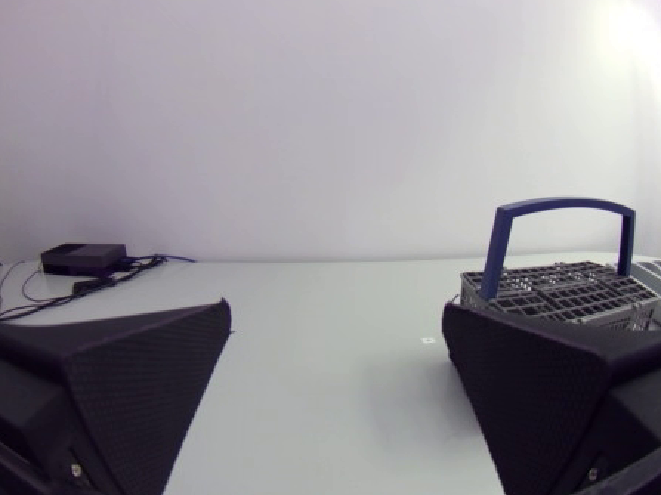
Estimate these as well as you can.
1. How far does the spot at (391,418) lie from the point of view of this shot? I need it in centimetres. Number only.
30.4
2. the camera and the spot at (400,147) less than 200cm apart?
yes
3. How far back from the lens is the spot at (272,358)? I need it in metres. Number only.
0.416
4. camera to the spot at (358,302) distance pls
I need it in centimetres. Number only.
58.4
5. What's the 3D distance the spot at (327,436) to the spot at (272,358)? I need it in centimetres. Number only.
15.5
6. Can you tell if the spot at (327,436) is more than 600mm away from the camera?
no
